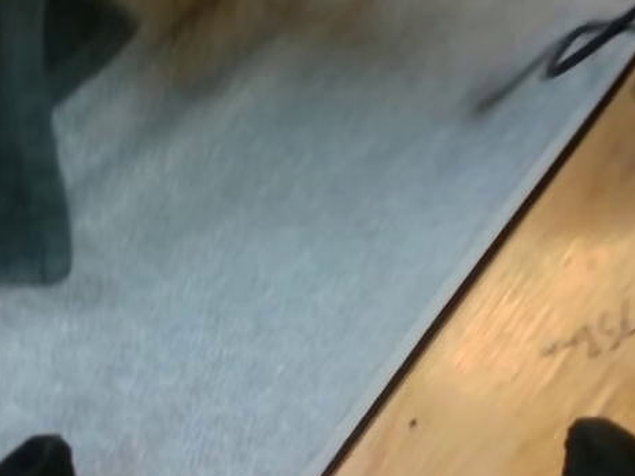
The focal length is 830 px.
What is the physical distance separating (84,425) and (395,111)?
0.695ft

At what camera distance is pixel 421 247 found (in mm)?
396

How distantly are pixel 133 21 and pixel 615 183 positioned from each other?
26.5 centimetres

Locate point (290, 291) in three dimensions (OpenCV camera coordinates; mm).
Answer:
(-12, 23, 360)

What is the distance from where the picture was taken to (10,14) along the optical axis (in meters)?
0.346

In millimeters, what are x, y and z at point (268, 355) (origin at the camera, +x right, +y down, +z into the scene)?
(-21, 49, 346)

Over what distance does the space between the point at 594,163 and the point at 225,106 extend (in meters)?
0.207

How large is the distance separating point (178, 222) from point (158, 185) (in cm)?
1.8

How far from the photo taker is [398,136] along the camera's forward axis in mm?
411

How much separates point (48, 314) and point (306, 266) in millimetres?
112

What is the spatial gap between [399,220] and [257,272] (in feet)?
0.259

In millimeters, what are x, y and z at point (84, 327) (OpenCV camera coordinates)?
(-90, 34, 320)

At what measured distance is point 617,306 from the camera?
433 mm

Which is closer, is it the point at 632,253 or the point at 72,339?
the point at 72,339

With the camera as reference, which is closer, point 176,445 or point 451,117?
point 176,445

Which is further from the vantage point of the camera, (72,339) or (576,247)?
(576,247)

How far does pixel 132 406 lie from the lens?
0.317 m

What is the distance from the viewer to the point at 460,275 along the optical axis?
40.0cm

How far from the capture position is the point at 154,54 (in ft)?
1.213

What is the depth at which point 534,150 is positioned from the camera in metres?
0.446

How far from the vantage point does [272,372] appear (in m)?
0.345
